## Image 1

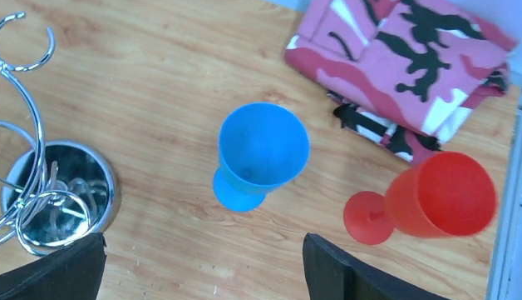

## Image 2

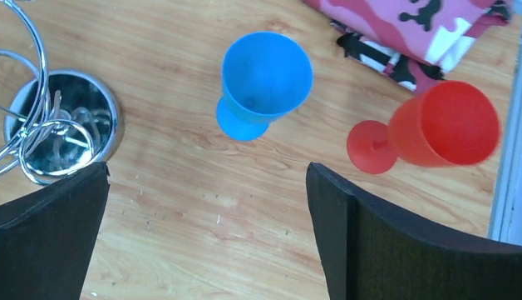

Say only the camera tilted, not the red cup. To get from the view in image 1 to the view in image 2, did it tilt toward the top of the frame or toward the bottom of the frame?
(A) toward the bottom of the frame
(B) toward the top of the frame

(A)

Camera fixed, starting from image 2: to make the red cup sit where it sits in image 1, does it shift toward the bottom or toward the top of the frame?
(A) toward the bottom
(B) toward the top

(A)

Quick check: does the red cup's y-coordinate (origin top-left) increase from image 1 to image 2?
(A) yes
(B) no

(B)

